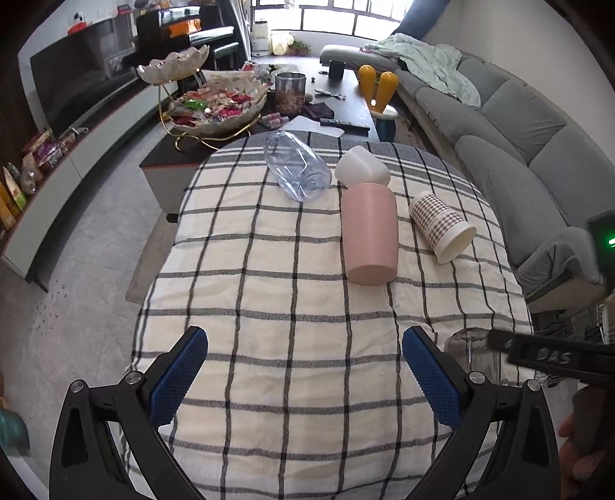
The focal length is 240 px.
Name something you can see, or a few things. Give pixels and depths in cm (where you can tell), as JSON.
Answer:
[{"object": "patterned paper cup", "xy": [440, 227], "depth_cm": 27.0}, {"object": "coffee table", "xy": [269, 112], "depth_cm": 65.1}, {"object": "pink cup", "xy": [369, 233], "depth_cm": 24.6}, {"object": "grey sofa", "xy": [511, 154]}, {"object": "clear plastic cup", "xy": [296, 165]}, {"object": "white cup", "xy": [363, 171], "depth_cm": 30.9}]

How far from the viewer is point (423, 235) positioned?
0.33 metres

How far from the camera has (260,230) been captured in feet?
1.01

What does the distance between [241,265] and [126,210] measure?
3.701 ft

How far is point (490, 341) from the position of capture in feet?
0.45

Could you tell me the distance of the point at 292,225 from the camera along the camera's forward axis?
31.6cm

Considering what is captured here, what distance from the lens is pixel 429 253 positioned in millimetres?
310

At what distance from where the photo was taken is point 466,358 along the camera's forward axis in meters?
0.23

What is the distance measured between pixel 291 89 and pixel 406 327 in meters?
0.73

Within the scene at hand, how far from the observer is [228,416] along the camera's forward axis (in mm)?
190

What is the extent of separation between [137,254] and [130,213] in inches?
11.67

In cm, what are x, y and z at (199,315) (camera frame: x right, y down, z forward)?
(-11.9, 6.1, 24.3)

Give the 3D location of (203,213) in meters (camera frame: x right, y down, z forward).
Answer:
(-0.148, -0.070, 0.318)

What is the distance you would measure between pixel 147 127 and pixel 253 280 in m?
2.08

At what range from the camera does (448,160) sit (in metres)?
1.00

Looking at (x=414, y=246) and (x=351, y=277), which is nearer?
(x=351, y=277)

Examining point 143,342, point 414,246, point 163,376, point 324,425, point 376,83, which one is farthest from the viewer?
point 376,83

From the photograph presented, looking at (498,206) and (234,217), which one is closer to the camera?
(234,217)
